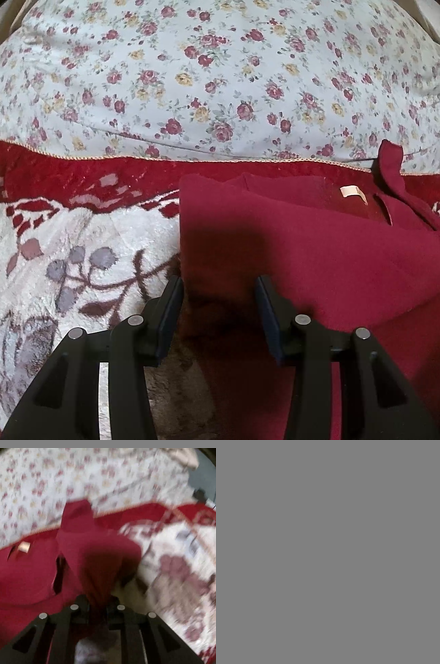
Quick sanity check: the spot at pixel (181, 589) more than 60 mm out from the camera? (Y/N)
Y
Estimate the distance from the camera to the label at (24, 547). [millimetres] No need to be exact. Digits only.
204
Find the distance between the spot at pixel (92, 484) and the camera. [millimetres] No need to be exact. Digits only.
271
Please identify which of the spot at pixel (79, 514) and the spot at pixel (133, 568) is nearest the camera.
spot at pixel (133, 568)
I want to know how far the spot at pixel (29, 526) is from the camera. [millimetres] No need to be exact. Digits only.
275
